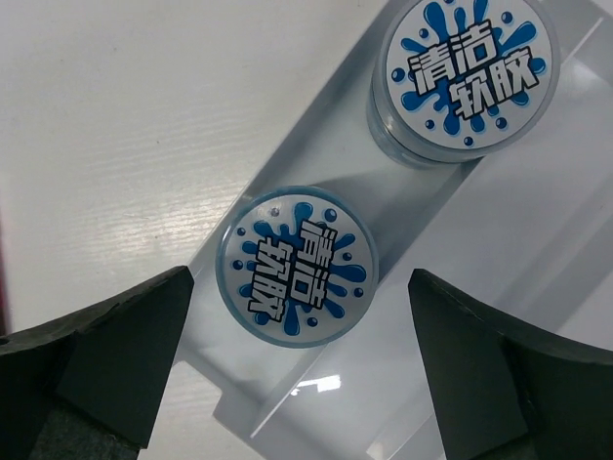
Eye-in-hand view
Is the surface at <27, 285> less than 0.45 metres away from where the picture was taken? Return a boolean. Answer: true
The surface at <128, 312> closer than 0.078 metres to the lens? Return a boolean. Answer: false
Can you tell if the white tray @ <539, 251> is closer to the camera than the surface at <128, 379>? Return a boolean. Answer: false
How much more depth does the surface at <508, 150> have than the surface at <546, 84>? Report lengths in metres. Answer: 0.070 metres
